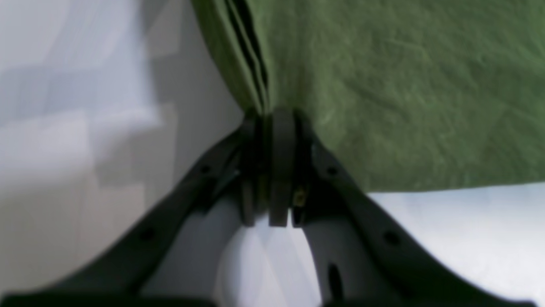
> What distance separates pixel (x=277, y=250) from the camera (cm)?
11.6 cm
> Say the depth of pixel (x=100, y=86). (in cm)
12.1 cm
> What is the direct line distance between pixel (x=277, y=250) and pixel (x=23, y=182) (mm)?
105 mm
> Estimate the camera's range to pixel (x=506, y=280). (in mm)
126 mm
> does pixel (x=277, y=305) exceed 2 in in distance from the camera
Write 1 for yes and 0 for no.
1
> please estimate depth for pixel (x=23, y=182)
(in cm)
10.8 cm
